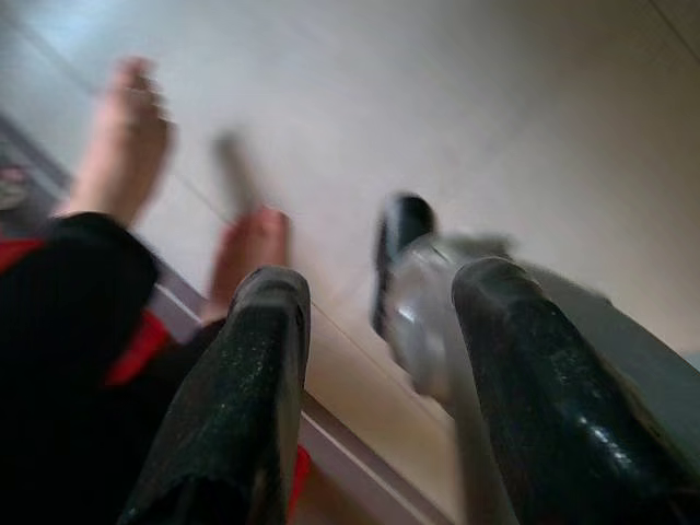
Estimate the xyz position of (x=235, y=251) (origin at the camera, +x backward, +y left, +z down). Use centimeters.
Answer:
(-60.1, 15.9, -1.3)

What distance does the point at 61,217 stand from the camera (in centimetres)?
35.8

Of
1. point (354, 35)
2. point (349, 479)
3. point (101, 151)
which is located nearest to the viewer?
point (101, 151)

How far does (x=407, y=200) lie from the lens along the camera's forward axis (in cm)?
60.3

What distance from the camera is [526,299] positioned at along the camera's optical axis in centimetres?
7.6

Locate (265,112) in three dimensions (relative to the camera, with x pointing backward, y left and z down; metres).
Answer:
(-0.585, 0.116, -0.199)

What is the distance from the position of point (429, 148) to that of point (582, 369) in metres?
0.564

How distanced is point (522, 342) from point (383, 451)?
0.681 metres

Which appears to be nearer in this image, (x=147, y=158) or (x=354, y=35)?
(x=147, y=158)

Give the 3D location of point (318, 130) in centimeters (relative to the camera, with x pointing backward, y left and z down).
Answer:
(-58.9, 4.4, -17.5)

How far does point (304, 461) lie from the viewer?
676mm

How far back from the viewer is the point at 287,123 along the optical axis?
588 mm

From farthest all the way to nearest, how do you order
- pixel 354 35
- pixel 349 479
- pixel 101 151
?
pixel 349 479 → pixel 354 35 → pixel 101 151

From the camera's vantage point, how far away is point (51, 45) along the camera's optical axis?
0.570m

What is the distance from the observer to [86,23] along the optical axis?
1.852 feet

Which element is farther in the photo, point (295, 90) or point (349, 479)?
point (349, 479)

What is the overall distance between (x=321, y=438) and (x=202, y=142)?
0.462 metres

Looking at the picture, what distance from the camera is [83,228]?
34.6 centimetres

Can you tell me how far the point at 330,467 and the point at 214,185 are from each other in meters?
0.461

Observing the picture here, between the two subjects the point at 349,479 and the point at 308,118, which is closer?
the point at 308,118

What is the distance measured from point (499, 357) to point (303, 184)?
1.807 feet

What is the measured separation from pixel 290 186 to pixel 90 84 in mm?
295

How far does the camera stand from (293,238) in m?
0.618
